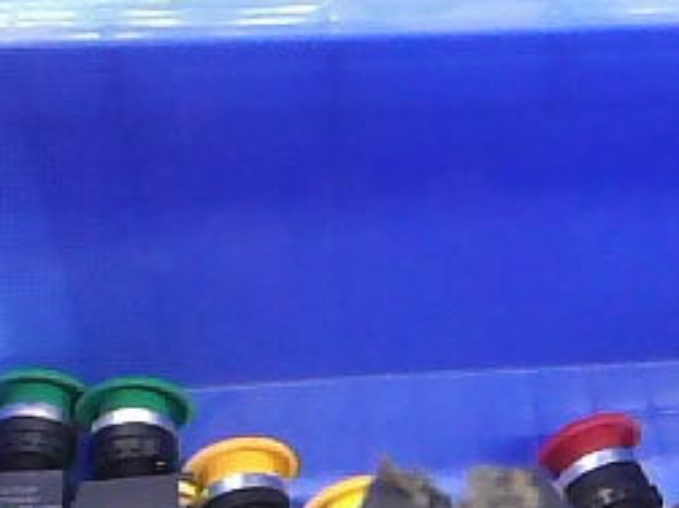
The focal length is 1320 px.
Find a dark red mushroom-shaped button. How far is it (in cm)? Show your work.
Location: (604, 430)
Endpoints: (540, 457), (636, 421)
Size in pixels = √((636 − 540)² + (457 − 421)²) = 103 px
Real size ≈ 3.5 cm
Depth = focal length × real size / size in pixels = 1320 × 3.5 / 103 = 44.9 cm
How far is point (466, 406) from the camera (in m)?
0.489
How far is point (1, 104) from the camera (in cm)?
39.3
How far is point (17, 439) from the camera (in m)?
0.439
